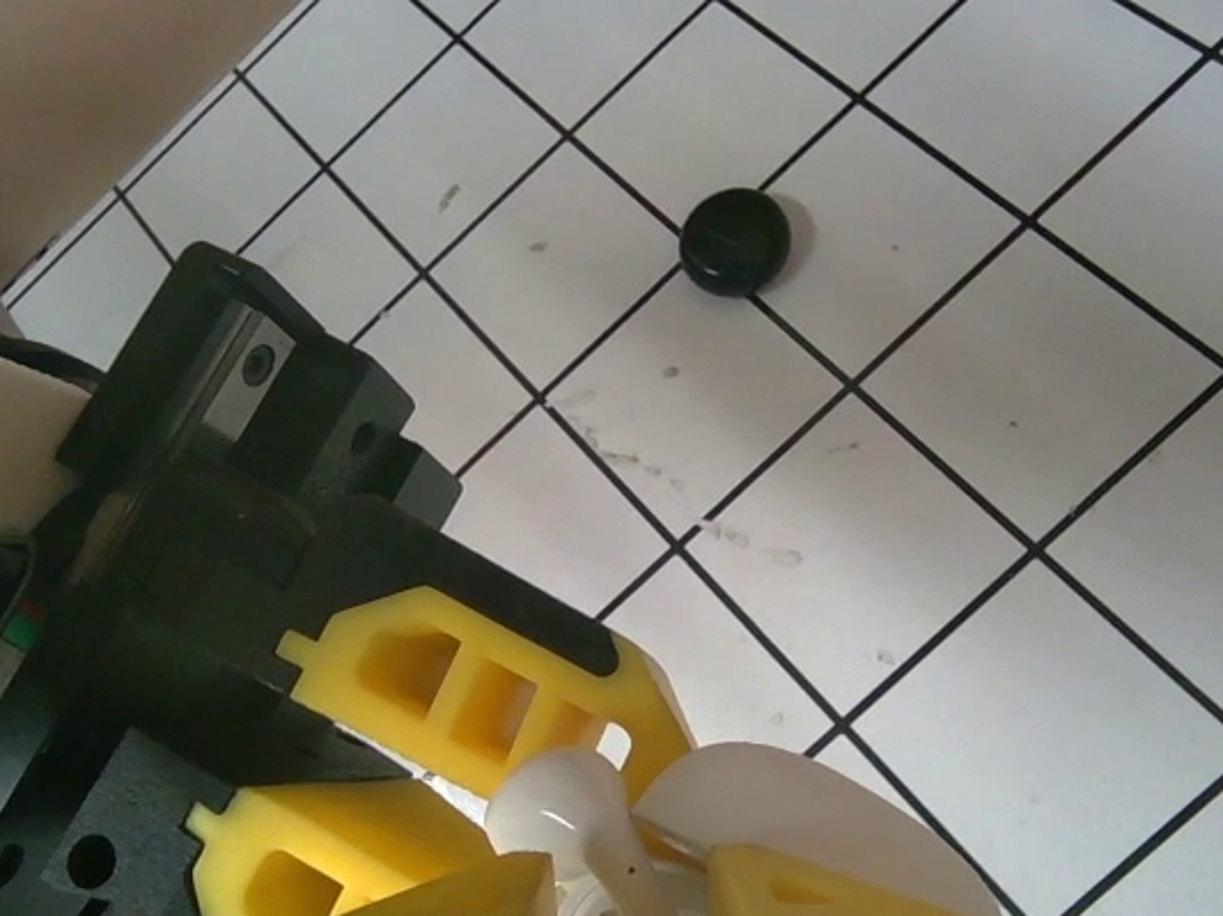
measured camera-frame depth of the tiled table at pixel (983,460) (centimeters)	36.0
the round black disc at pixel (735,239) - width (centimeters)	4.8
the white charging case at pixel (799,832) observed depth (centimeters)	9.5
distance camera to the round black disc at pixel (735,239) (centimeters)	39.3
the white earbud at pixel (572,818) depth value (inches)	3.9
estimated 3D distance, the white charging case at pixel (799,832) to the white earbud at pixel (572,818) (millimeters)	24
